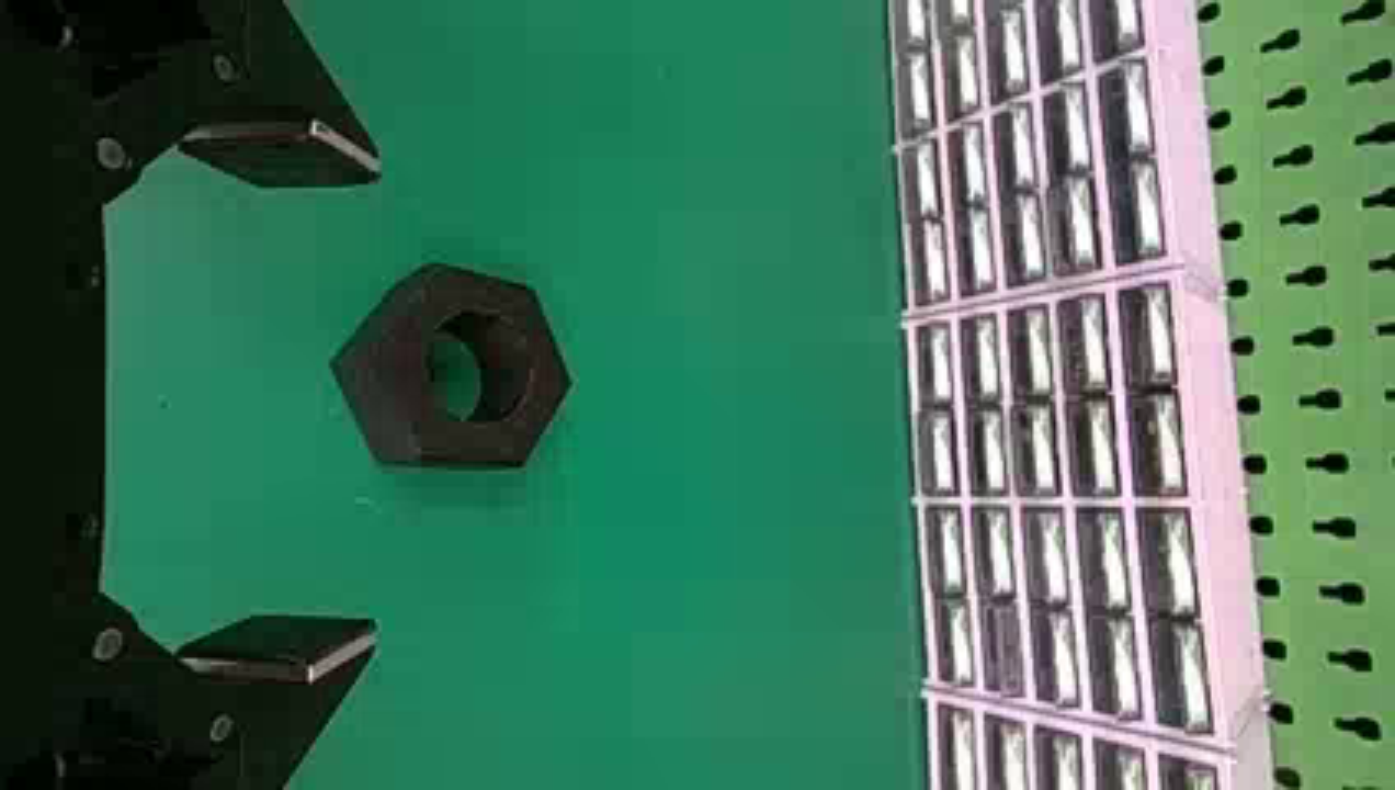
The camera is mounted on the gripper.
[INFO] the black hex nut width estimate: 3.9 inches.
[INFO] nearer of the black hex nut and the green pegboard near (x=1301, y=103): The black hex nut.
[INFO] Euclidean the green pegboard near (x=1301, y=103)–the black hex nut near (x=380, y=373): 28.7 inches.
